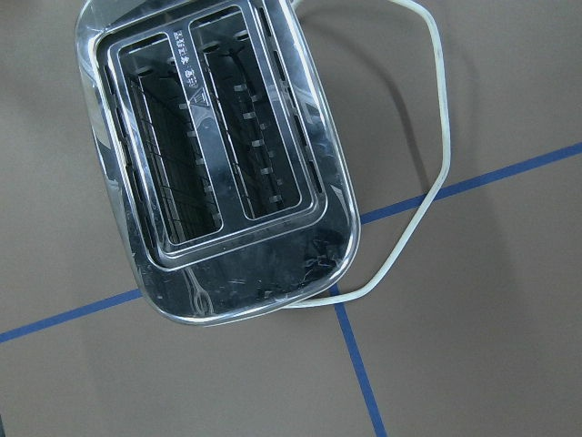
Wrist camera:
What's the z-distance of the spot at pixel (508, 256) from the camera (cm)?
42.2

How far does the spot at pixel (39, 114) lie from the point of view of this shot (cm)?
50.3

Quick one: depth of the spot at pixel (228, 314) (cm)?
26.7

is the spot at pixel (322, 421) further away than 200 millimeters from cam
Yes

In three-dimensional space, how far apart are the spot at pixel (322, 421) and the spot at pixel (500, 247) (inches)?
10.0

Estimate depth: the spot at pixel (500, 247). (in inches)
16.7

